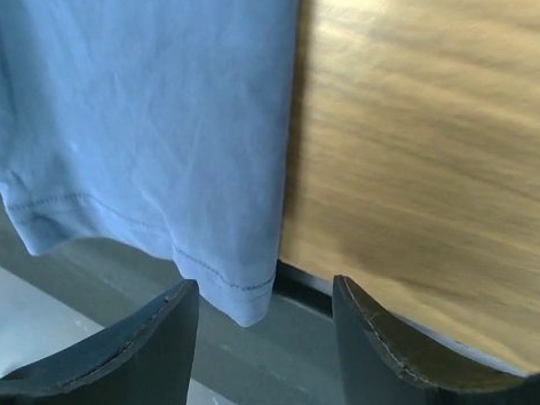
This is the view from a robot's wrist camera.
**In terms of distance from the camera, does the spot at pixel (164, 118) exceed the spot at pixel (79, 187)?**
Nope

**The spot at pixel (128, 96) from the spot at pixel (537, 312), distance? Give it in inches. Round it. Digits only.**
6

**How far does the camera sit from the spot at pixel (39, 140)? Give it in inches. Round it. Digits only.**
7

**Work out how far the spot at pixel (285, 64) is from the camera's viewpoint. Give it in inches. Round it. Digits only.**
5

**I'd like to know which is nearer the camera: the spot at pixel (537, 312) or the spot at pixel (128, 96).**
spot at pixel (537, 312)

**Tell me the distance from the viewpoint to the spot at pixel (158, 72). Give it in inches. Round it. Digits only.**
6

